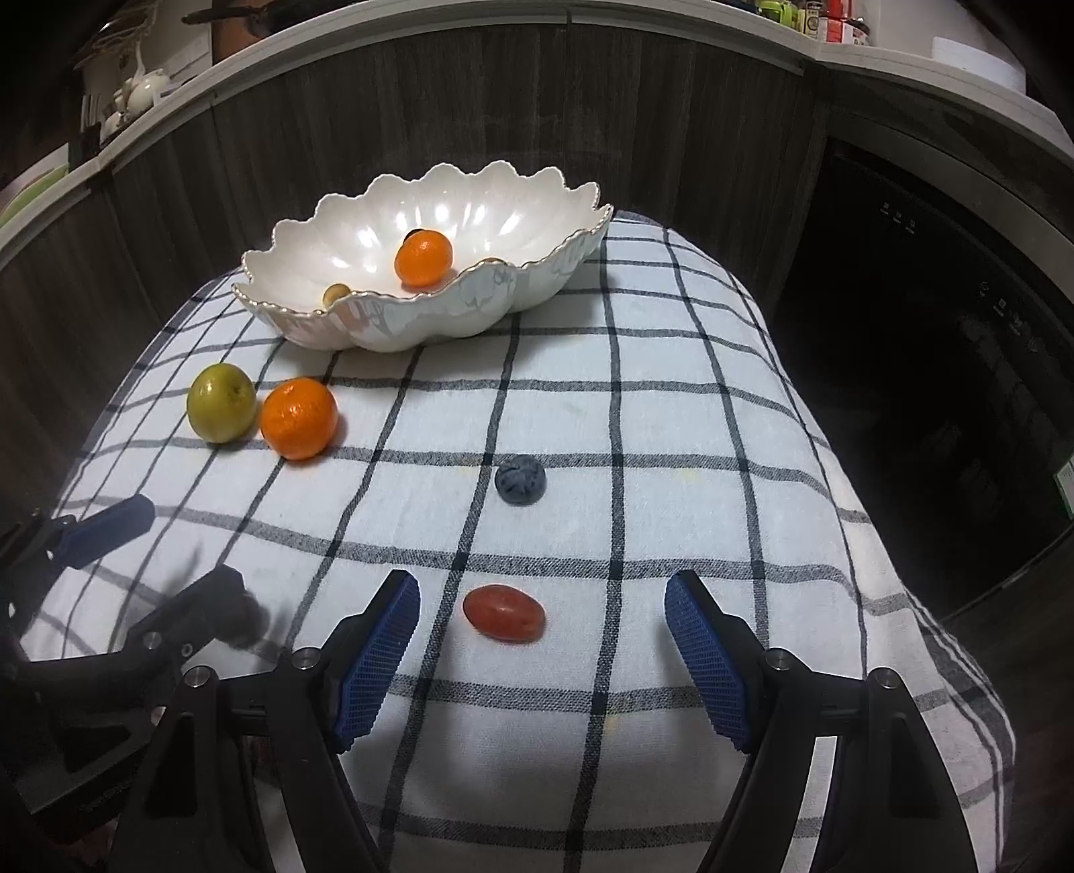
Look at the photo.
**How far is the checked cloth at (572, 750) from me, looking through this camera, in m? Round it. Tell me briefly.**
The checked cloth at (572, 750) has a depth from the camera of 0.12 metres.

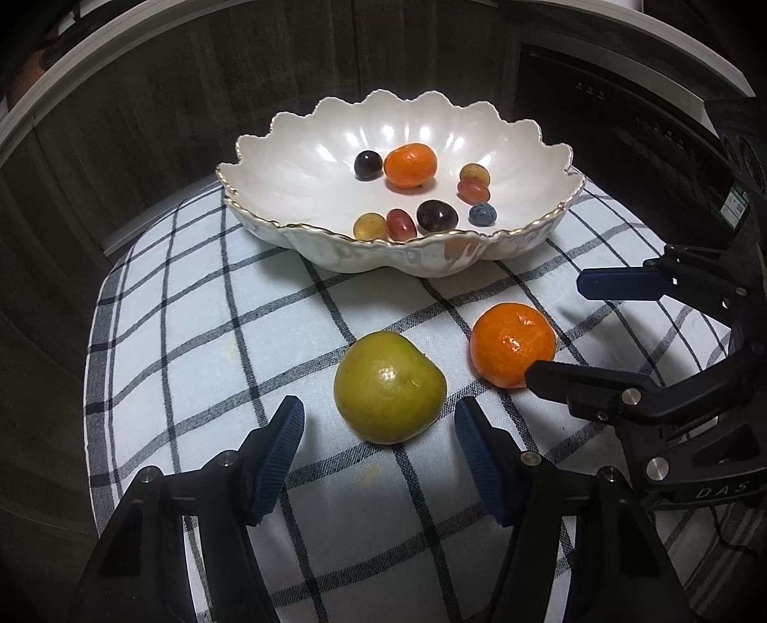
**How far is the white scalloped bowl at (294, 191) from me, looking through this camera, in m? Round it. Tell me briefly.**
The white scalloped bowl at (294, 191) has a depth from the camera of 0.24 metres.

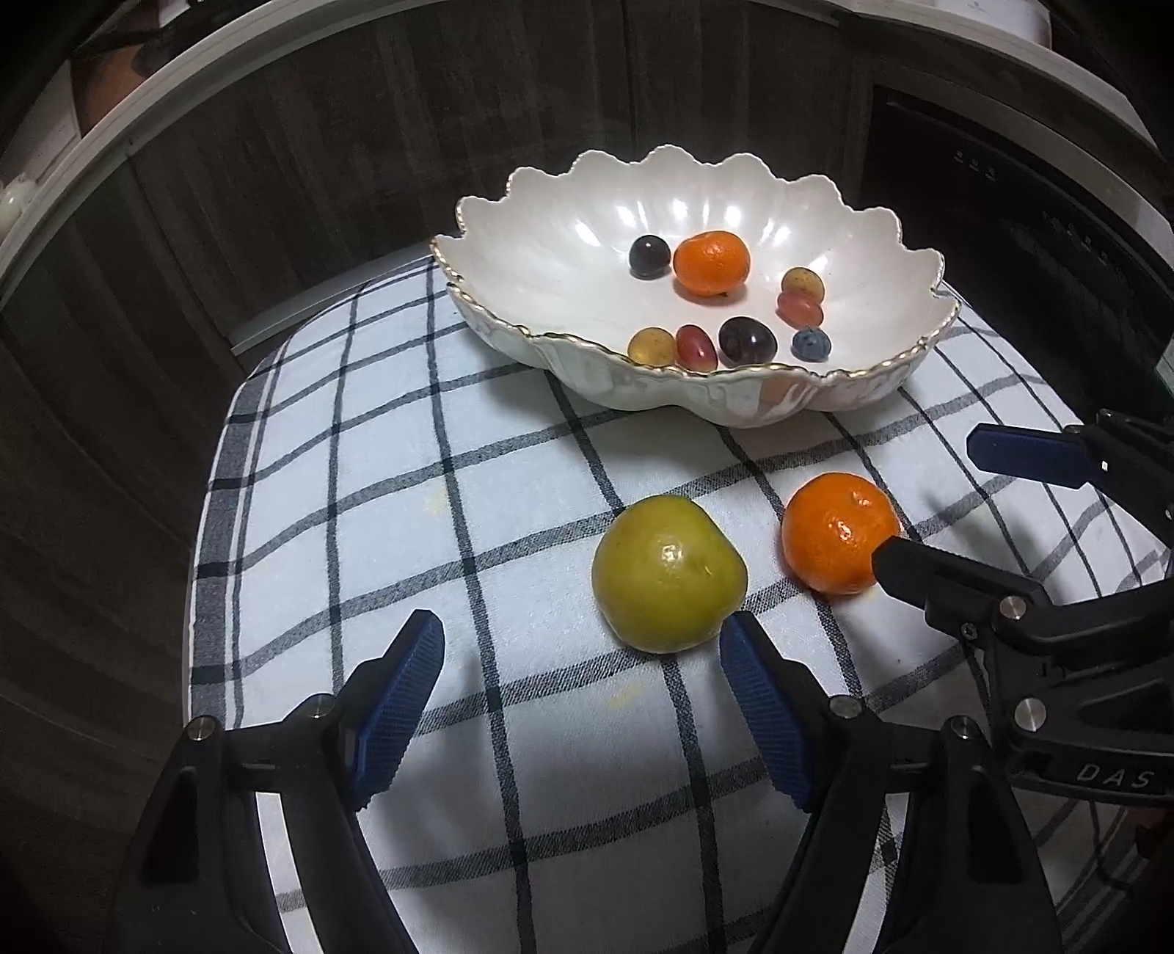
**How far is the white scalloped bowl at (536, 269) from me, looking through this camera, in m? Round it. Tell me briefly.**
The white scalloped bowl at (536, 269) has a depth from the camera of 0.26 metres.

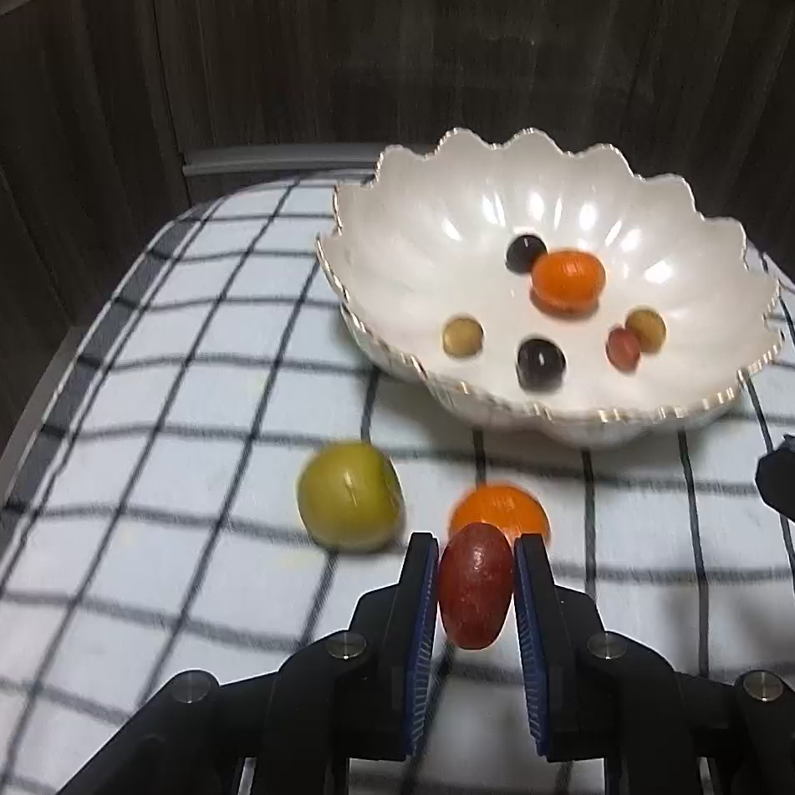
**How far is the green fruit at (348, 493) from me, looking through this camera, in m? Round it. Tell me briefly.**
The green fruit at (348, 493) has a depth from the camera of 0.20 metres.

